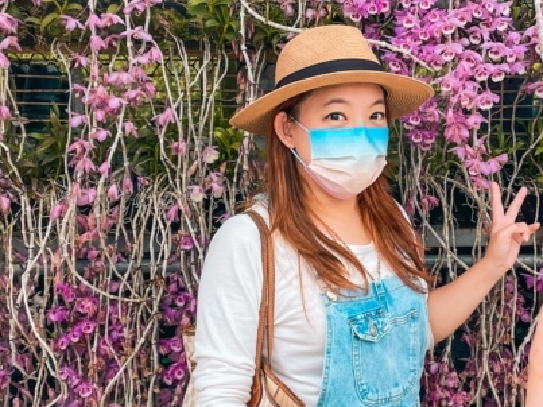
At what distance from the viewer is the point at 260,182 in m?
2.45

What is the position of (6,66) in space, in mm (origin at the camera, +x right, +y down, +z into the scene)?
(-649, -340, 2351)

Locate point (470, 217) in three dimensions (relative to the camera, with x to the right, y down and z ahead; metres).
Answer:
(0.58, 0.04, 2.66)

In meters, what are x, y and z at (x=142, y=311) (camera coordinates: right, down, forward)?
(-0.33, 0.28, 2.51)

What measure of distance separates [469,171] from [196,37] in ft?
2.62

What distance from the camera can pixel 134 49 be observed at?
7.83 feet

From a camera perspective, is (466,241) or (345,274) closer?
(345,274)

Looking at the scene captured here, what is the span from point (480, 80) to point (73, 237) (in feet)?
3.63

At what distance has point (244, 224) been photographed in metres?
1.79

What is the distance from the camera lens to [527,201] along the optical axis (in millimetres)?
2588

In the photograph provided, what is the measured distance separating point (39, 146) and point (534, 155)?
4.32 feet

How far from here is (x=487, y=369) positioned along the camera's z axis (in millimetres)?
2483

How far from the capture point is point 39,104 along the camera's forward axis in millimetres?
2555

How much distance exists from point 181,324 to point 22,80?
2.64 feet

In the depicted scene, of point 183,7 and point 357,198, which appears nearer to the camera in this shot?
point 357,198

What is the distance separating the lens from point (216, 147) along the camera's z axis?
246 centimetres

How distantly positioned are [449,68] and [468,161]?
0.24 metres

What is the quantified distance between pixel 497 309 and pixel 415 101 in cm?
77

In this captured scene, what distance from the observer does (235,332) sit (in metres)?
1.72

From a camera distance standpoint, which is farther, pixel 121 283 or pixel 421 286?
pixel 121 283

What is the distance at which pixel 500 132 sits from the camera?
2457mm
